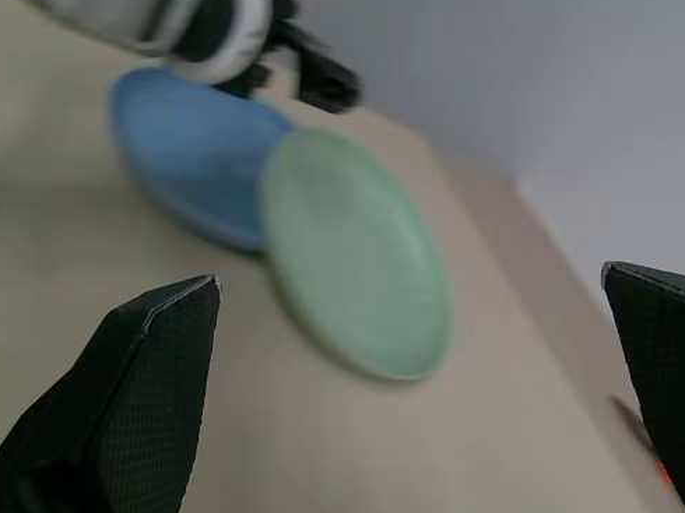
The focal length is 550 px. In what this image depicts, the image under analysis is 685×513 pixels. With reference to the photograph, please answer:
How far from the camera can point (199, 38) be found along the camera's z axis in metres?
0.239

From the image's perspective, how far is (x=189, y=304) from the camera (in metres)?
0.086

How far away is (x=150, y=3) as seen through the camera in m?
0.211

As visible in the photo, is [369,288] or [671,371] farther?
[369,288]

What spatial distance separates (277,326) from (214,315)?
0.234 m

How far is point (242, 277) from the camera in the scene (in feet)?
1.128

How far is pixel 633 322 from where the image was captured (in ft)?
0.290

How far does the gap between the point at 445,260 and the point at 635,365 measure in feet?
1.425

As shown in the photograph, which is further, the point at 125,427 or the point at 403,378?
the point at 403,378

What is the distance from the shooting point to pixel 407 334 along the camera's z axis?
399mm

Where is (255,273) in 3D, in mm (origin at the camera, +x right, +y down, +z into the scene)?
(-55, 11, 352)

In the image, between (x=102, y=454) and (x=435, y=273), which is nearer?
(x=102, y=454)

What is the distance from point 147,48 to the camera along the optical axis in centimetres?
22.7

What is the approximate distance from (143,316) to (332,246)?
34.6 cm

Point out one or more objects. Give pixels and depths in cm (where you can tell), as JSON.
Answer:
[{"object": "blue plate", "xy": [192, 154]}, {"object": "green plate", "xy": [358, 252], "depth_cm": 43.9}]

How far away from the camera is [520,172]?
812 mm

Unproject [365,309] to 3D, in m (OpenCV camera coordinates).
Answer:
(0.017, 0.038, 0.390)
